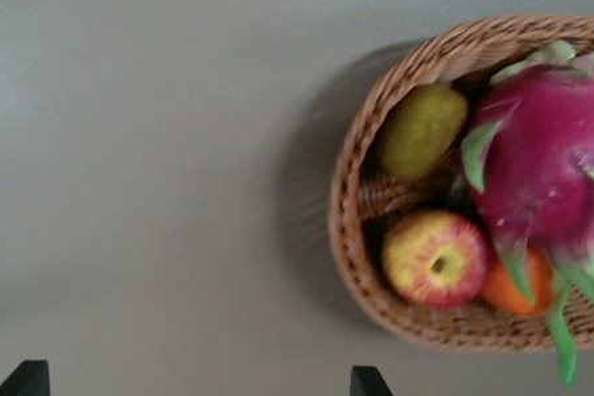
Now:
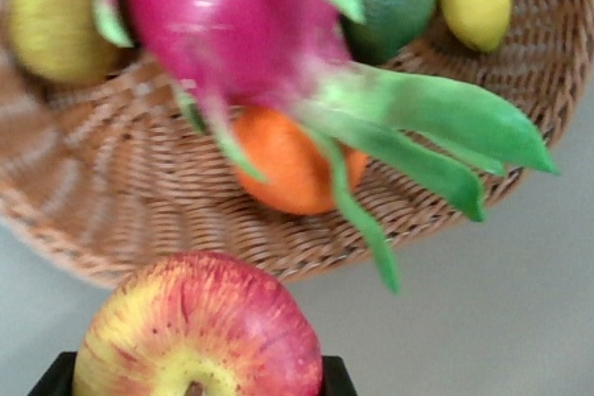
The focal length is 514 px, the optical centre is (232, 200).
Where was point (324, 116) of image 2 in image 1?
[578, 273]
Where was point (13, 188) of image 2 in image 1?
[355, 244]
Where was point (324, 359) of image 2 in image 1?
on the gripper
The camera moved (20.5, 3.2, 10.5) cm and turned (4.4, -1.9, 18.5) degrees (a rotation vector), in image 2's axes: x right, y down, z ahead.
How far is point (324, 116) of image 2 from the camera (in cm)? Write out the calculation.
In image 1: (578, 273)
Lens distortion: small
With the camera's turn undone = (578, 273) rotated by (-4.4, 1.9, -18.5) degrees = (617, 195)
Disparity in x = 617 - 324 = 293 px
Pixels from centre = 617 - 232 = 385 px
Depth = (focal length × move right - pixels from centre × move ahead) / disparity = (514 × 20.5 - 385 × 10.5) / 293 = (10537 - 4042.5) / 293 = 6494.5 / 293 = 22.2 cm
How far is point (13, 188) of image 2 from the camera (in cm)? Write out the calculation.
In image 1: (355, 244)
Lens distortion: small
With the camera's turn undone = (355, 244) rotated by (-4.4, 1.9, -18.5) degrees = (388, 239)
Disparity in x = 388 - 13 = 375 px
Pixels from centre = 388 - 232 = 156 px
Depth = (focal length × move right - pixels from centre × move ahead) / disparity = (514 × 20.5 - 156 × 10.5) / 375 = (10537 - 1638) / 375 = 8899 / 375 = 23.7 cm
